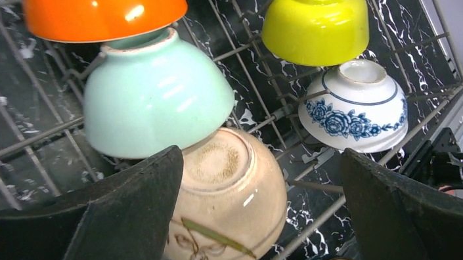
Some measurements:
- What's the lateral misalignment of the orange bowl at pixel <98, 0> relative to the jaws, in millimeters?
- left 106 mm
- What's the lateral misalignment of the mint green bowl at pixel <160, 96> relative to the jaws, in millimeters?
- left 67 mm
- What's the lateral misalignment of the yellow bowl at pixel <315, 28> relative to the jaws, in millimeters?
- right 47 mm
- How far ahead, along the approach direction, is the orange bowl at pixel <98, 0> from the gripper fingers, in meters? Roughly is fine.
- 0.09 m
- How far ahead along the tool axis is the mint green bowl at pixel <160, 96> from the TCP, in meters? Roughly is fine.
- 0.05 m
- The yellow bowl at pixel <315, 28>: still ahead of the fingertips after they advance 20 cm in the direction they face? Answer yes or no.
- no
